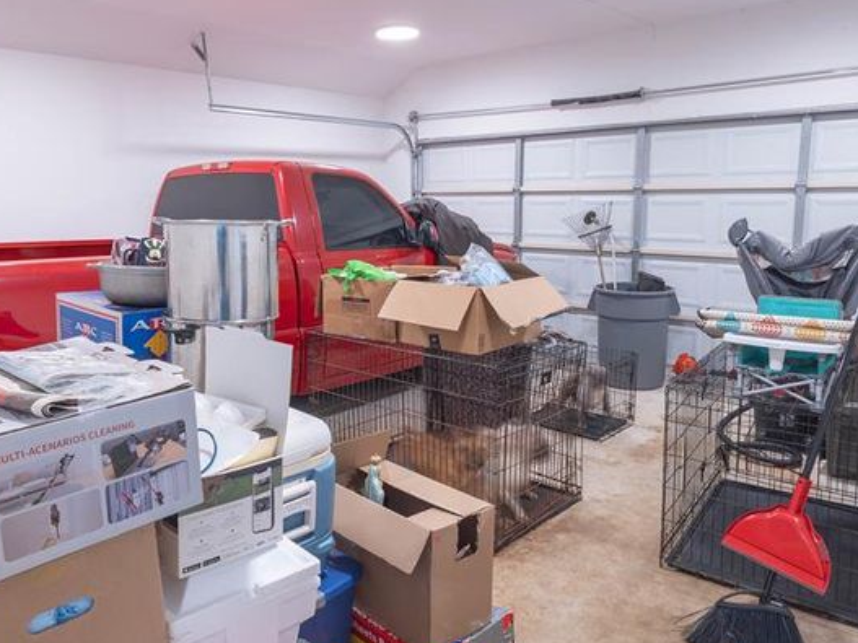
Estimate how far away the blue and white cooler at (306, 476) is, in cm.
161.7
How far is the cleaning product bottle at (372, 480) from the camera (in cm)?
205.1
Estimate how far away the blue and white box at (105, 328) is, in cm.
184.3
